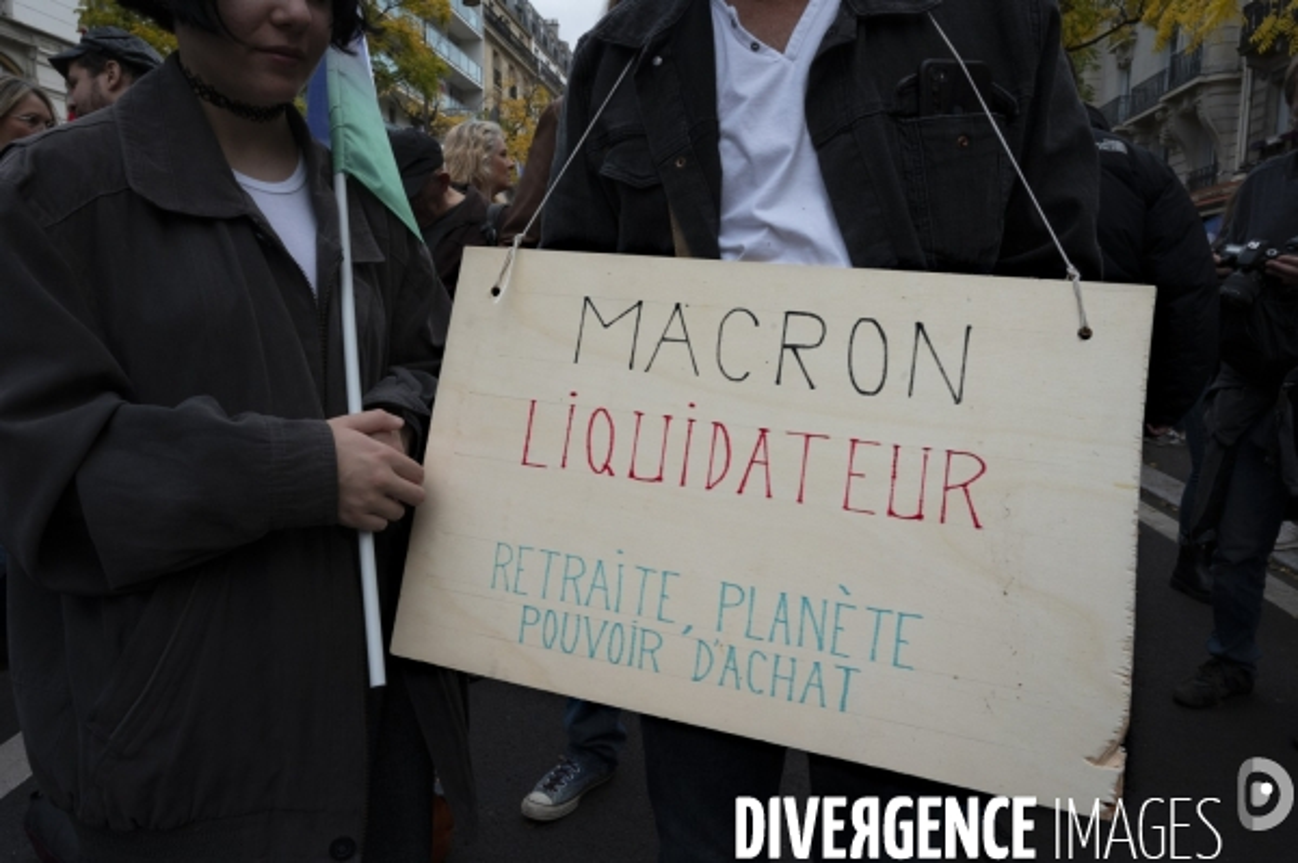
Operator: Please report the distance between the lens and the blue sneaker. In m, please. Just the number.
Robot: 3.70
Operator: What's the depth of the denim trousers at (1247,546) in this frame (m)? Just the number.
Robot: 4.31
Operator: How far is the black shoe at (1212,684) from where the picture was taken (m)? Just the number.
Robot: 4.37
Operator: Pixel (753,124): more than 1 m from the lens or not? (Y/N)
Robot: Y
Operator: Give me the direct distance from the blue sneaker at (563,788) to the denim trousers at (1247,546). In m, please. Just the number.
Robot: 2.11
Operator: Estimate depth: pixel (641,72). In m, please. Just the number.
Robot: 2.44
